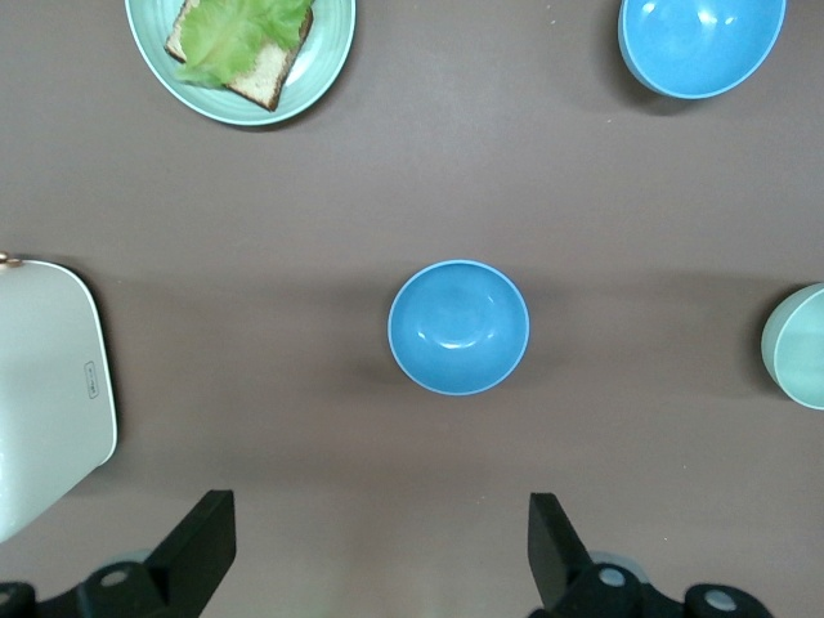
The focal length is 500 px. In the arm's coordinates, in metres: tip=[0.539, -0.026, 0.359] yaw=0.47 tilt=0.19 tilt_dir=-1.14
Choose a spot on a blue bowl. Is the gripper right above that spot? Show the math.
Blue bowl: pixel (458, 327)
Going straight down, the gripper lands at: (407, 283)
Error right in the picture ≈ 0.053 m
Error up in the picture ≈ -0.055 m
Picture right, in the arm's axes = (cos(yaw), sin(yaw)) = (cos(0.47), sin(0.47)) = (0.892, 0.453)
Picture up, in the arm's axes = (-sin(yaw), cos(yaw)) = (-0.453, 0.892)
Move = error right × picture right + error up × picture up = 0.053 × (0.892, 0.453) + (-0.055) × (-0.453, 0.892) = (0.072, -0.025) m
Goal = tip + move = (0.539, -0.026) + (0.072, -0.025) = (0.611, -0.051) m
Length of the move = √(0.072² + (-0.025)²) = 0.076 m
Lined up (within 0.02 m)? 0.076 ≥ 0.02, so no
